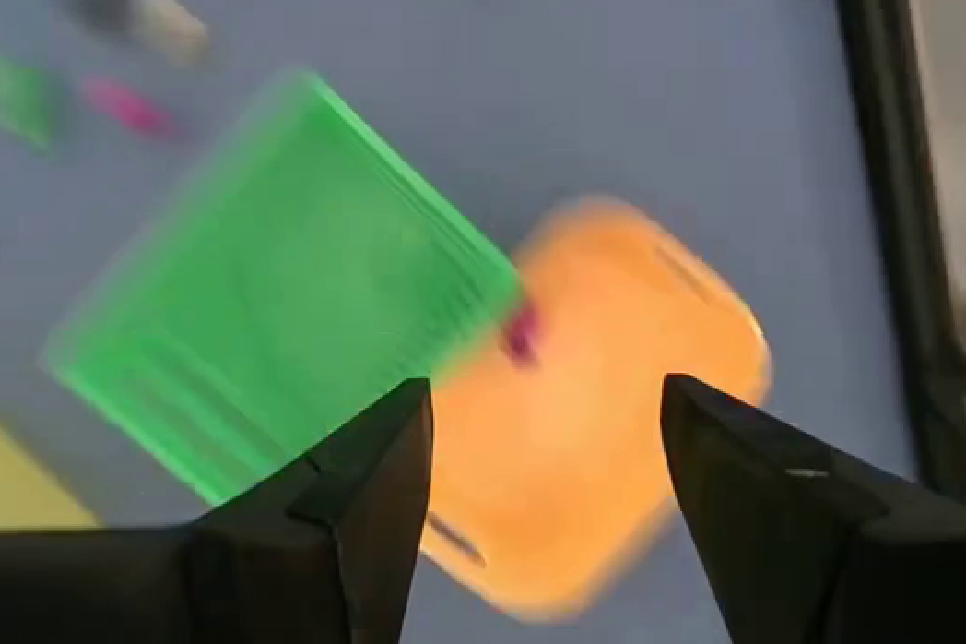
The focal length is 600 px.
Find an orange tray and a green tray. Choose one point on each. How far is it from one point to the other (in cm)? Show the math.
Orange tray: at (550, 499), depth: about 29.7 cm
Green tray: at (303, 292), depth: about 28.2 cm
Offset across the image: about 15.5 cm
Depth offset = 29.7 - 28.2 = 1.5 cm
Distance = sqrt(offset across the image^2 + depth offset^2) = sqrt(15.5^2 + 1.5^2) = 15.6 cm
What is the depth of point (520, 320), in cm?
27.9
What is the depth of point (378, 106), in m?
0.272
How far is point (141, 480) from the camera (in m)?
0.295
